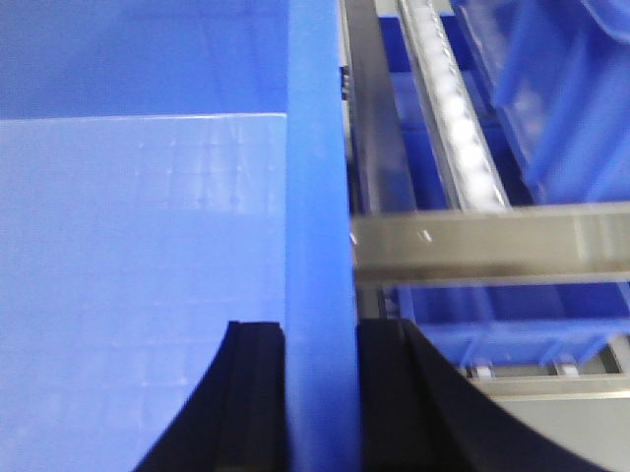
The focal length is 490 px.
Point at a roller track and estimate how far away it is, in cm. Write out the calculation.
Location: (448, 109)
Opposite edges: (424, 115), (469, 98)
Size in the image = sqrt((469 - 424)^2 + (115 - 98)^2) = 48 px
Physical size: about 4.7 cm
Depth = focal length * physical size / size in the image = 490 * 4.7 / 48 = 48.0 cm
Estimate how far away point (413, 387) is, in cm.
8.9
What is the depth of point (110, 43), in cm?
27.0
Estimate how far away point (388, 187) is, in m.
0.391
